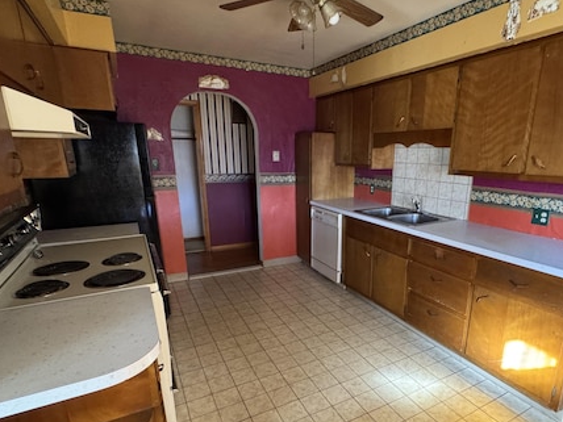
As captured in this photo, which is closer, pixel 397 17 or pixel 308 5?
pixel 308 5

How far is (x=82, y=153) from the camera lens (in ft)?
9.46

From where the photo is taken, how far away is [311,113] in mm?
4451

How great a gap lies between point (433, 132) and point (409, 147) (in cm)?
53

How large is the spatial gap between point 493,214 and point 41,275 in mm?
2886

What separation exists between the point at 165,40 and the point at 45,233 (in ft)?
6.49

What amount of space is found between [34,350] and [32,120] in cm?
77

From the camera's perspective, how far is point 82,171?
2.88 metres

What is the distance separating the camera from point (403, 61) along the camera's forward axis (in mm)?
2776

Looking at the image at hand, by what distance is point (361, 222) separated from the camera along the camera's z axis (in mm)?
3135

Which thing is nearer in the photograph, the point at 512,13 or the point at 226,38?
the point at 512,13

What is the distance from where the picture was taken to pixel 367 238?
9.95ft

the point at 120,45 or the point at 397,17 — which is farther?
the point at 120,45

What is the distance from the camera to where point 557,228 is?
1.98 metres

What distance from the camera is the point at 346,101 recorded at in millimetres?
3686

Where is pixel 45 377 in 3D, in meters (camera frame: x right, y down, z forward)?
(-0.60, 0.44, 0.93)

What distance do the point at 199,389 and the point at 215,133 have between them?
12.7 feet

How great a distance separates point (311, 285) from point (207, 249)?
6.61 feet

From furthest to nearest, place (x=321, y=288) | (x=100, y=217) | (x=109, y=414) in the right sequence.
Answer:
1. (x=321, y=288)
2. (x=100, y=217)
3. (x=109, y=414)

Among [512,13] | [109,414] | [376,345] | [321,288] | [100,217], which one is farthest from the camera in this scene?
[321,288]

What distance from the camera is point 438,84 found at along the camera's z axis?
8.30 feet

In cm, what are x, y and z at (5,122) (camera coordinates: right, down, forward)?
(-83, -26, 121)

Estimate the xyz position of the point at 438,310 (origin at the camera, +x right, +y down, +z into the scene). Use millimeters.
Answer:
(1163, 734, 2256)
